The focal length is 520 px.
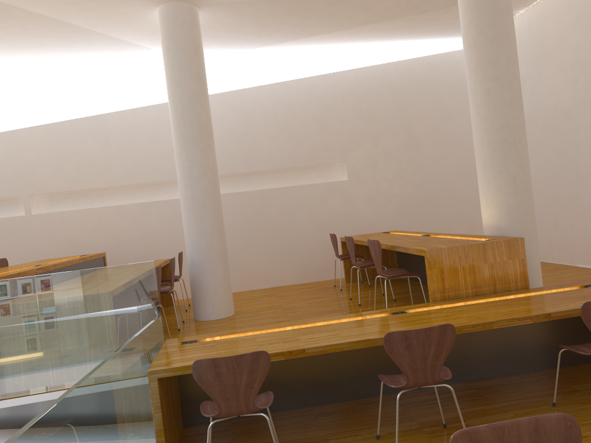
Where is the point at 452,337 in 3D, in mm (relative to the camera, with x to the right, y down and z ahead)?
(817, 602, 2709)

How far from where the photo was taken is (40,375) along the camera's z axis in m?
3.42

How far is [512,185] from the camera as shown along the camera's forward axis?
170 inches

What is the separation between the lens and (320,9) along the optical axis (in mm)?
5851

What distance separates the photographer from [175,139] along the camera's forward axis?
5.40m

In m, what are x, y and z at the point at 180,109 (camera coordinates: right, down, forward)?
(-1.18, -1.15, 5.33)

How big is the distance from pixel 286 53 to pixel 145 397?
18.2 feet

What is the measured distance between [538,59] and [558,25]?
20.4 inches

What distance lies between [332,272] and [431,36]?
11.8 feet

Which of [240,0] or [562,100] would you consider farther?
[562,100]

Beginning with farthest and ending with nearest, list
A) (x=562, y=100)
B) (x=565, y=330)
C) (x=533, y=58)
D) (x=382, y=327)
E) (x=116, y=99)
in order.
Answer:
(x=116, y=99)
(x=533, y=58)
(x=562, y=100)
(x=565, y=330)
(x=382, y=327)

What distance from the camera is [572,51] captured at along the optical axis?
5748 millimetres

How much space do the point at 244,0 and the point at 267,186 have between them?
2.77 meters

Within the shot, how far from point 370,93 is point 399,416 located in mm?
5201

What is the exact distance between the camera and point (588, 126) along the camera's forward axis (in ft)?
18.5

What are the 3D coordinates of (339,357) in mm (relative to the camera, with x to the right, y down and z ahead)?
(310, 958, 3659)

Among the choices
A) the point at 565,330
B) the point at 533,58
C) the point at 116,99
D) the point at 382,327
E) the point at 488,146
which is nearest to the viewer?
the point at 382,327

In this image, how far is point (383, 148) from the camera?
7498 mm

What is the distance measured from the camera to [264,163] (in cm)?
731

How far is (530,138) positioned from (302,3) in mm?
3398

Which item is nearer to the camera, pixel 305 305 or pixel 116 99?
pixel 305 305

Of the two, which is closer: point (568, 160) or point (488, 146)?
point (488, 146)

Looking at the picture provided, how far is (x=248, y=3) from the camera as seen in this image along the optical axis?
5.52 meters
